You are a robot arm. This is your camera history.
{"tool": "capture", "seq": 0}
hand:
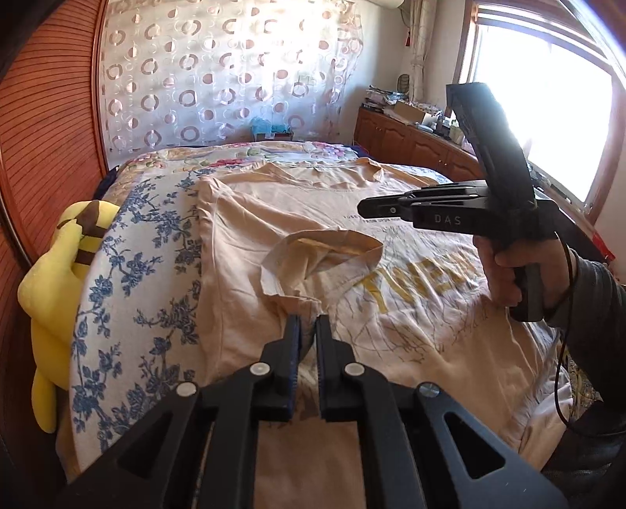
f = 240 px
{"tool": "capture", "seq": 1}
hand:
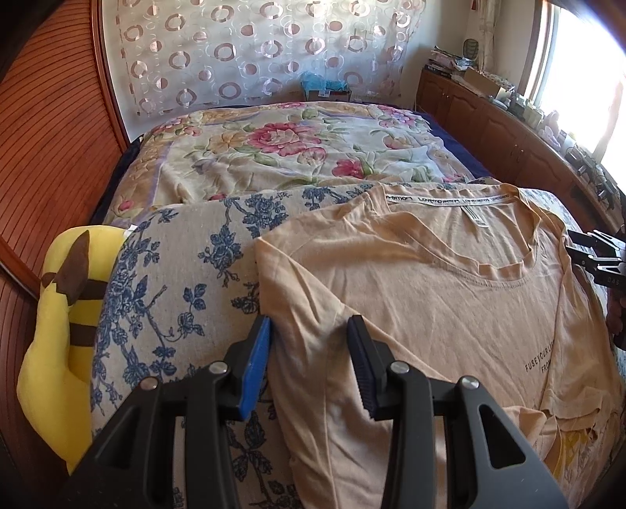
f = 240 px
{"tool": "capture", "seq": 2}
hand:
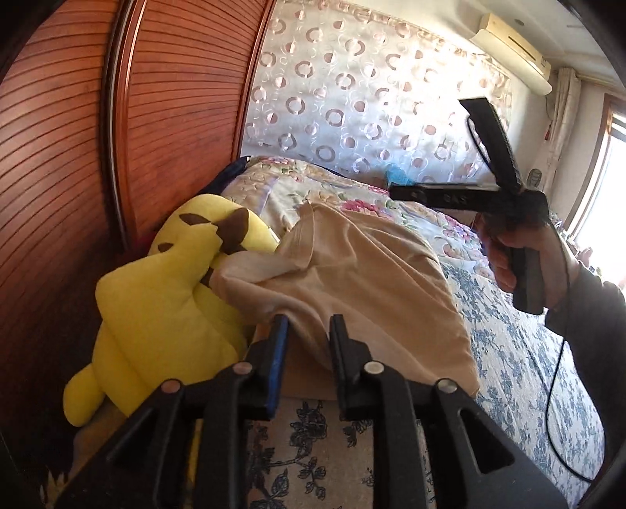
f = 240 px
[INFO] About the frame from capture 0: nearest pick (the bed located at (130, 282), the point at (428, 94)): the bed located at (130, 282)
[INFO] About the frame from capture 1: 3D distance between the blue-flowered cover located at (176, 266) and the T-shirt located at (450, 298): 185 mm
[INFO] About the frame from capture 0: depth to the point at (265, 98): 1655 mm
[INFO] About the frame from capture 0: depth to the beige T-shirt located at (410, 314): 190 mm
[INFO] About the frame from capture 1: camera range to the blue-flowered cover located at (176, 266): 147 mm
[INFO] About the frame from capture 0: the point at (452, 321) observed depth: 185 mm
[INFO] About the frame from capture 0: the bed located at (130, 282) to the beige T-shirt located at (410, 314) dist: 251 mm
